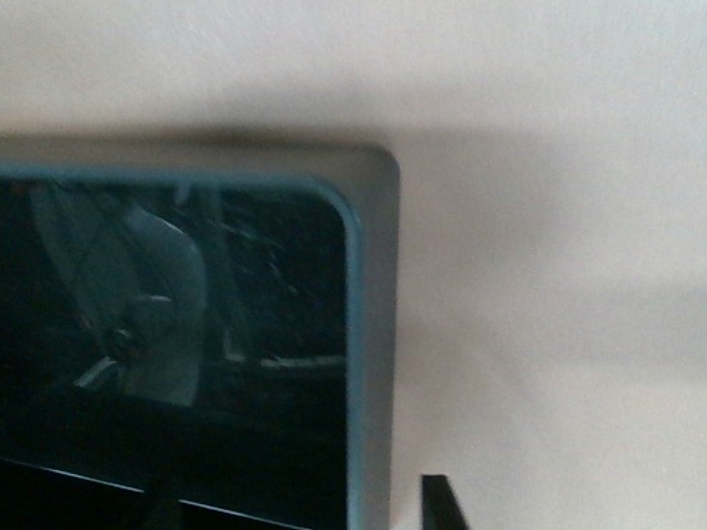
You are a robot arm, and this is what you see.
1. What depth does the camera see the spot at pixel (704, 490) at?
(A) 242 mm
(B) 455 mm
(A)
2. What depth does the camera see the spot at pixel (13, 244) at?
(A) 394 mm
(B) 269 mm
(B)
3. What depth does the camera see the spot at pixel (178, 394) at?
(A) 275 mm
(B) 149 mm
(A)
